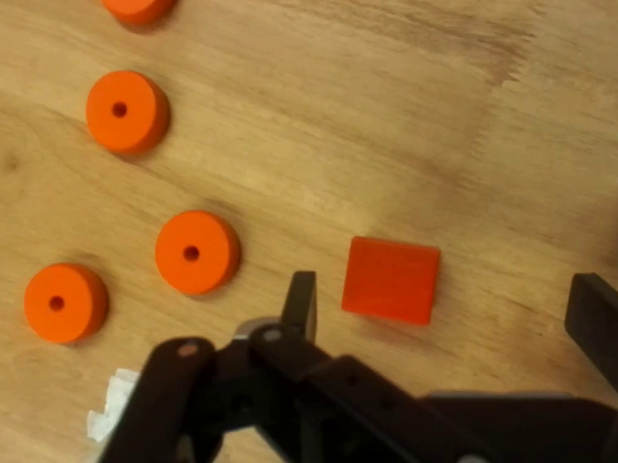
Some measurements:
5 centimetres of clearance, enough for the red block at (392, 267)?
Yep.
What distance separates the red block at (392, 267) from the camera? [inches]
Its depth is about 6.7 inches.
